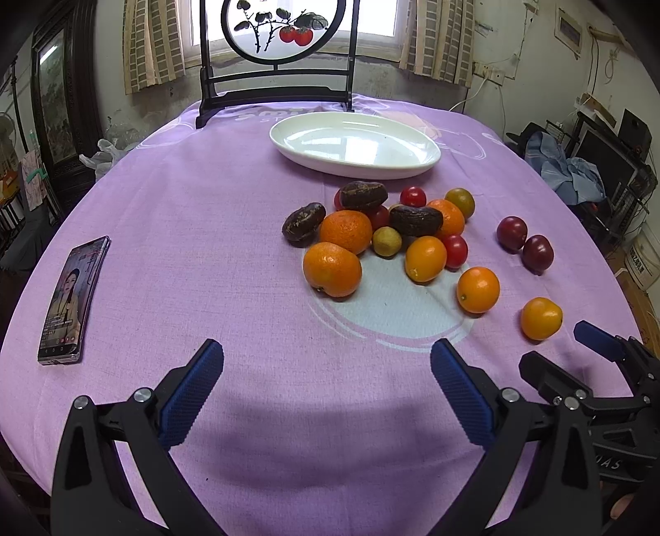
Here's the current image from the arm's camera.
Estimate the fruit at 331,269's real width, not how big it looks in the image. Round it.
0.04 m
